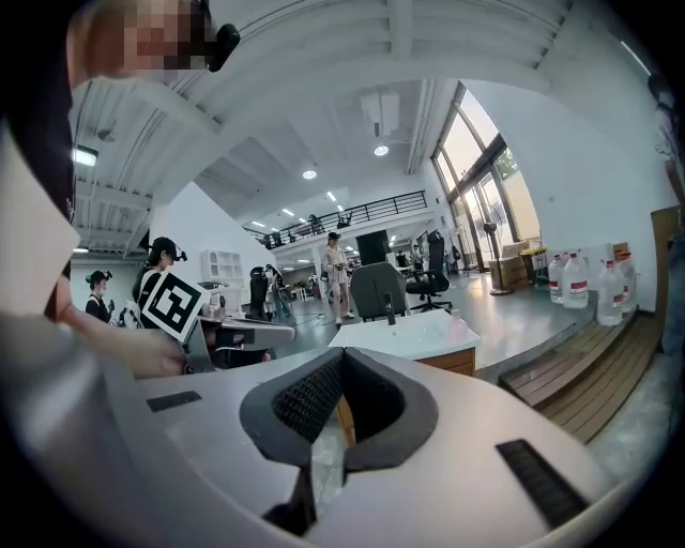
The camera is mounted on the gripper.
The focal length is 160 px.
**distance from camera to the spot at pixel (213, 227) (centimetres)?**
322.9 cm

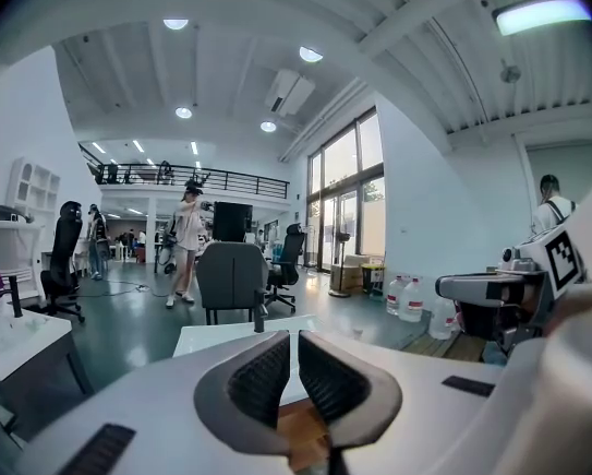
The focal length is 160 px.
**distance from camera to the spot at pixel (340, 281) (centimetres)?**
291.2 cm

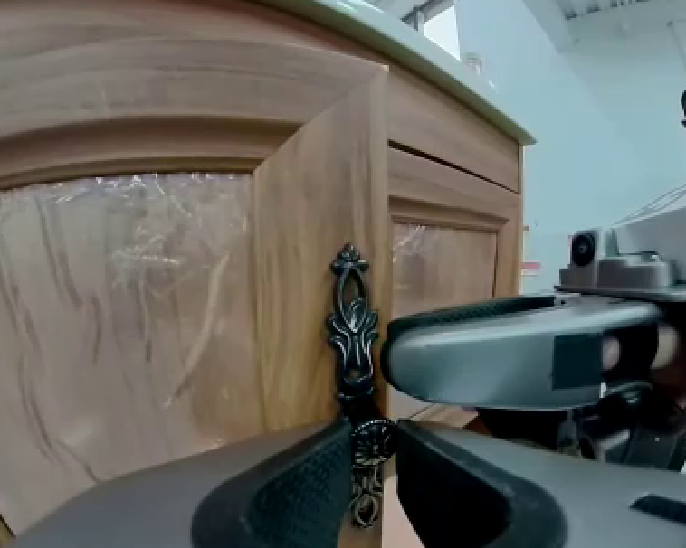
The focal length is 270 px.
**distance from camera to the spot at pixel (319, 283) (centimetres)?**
10.8 cm

